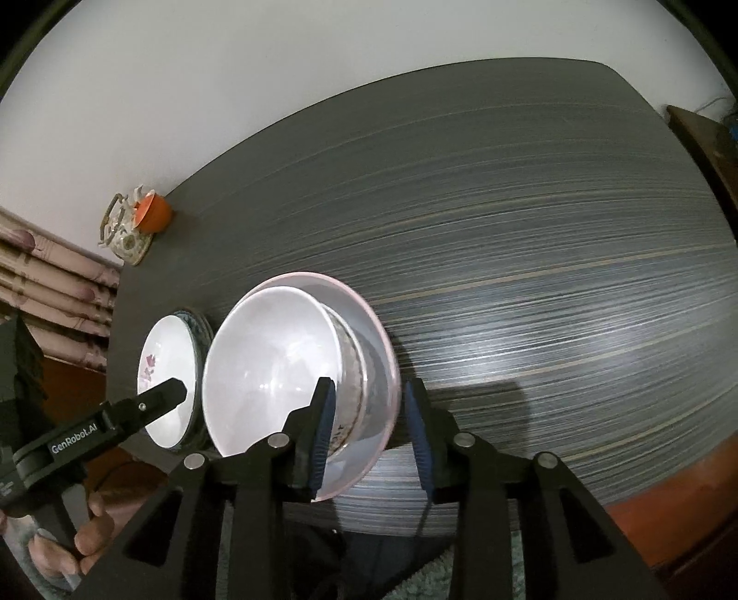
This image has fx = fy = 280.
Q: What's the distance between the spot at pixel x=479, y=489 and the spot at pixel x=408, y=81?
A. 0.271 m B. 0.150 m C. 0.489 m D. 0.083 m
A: C
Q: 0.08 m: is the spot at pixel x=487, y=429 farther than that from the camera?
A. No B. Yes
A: B
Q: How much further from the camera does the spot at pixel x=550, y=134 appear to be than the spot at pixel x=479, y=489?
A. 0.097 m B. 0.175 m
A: B
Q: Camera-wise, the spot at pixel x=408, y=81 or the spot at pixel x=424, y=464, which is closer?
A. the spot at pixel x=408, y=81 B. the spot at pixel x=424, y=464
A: B
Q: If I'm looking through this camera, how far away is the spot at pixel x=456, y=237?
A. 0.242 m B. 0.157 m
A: A
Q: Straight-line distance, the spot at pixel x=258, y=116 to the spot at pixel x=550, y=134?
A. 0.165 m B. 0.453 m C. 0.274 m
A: B
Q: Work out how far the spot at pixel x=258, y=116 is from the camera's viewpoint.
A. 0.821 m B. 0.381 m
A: B
